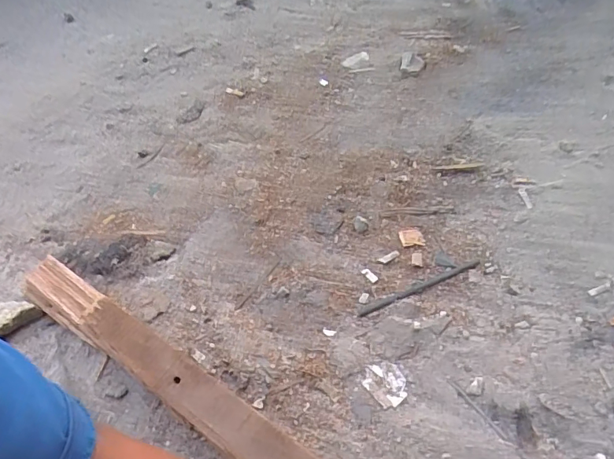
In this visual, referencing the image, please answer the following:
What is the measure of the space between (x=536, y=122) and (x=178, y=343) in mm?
718

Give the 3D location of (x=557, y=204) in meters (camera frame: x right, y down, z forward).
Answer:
(0.382, -0.038, 0.728)

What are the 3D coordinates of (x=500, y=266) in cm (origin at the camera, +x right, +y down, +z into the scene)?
(27.5, 5.2, 68.0)

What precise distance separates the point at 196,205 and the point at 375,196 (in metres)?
0.282

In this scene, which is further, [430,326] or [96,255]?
[96,255]

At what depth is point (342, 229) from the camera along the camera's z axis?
2.399ft

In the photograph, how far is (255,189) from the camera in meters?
0.761

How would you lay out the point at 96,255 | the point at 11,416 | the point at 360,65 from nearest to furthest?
the point at 11,416
the point at 96,255
the point at 360,65

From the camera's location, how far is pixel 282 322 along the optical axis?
2.106 ft

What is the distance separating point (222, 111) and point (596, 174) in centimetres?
62.7

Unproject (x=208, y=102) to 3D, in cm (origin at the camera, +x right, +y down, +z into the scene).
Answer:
(-17.5, -22.6, 84.7)

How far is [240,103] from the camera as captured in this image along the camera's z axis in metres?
0.838

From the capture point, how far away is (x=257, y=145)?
80.2 centimetres

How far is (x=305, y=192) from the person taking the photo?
76.2 cm

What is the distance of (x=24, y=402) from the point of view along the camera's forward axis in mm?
265

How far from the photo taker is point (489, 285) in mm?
665

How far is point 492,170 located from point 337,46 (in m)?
0.378

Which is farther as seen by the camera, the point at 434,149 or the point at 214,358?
the point at 434,149

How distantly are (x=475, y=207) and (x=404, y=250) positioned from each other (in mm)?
145

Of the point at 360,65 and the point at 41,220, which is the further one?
the point at 360,65

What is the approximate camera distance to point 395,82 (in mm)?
904

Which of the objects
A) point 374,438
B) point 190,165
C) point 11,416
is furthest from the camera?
point 190,165

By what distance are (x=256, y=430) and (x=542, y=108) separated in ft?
2.486
